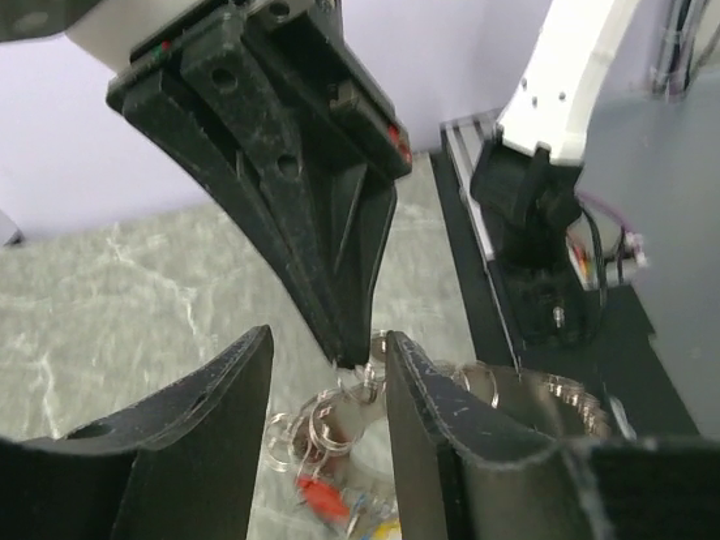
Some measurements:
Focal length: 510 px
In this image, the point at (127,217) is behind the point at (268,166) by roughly 66.4cm.
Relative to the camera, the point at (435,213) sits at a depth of 63.5cm.
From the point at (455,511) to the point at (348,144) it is 15.5cm.
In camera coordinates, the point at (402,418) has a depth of 10.5cm.
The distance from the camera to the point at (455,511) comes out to 5.6cm.
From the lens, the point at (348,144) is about 19.2cm away.
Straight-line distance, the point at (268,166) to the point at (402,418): 9.9cm.
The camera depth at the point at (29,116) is 70.2cm.
